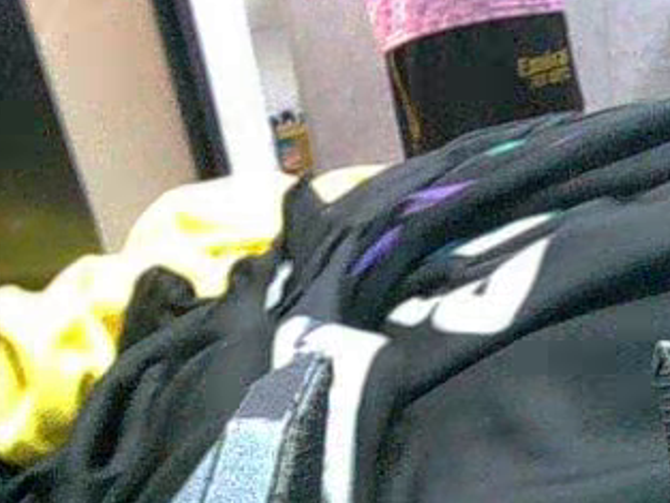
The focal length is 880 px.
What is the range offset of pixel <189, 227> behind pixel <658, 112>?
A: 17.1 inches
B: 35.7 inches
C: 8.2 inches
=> C: 8.2 inches
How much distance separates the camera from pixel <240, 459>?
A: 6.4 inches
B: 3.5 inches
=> B: 3.5 inches
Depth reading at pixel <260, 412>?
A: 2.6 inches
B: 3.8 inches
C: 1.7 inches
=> B: 3.8 inches
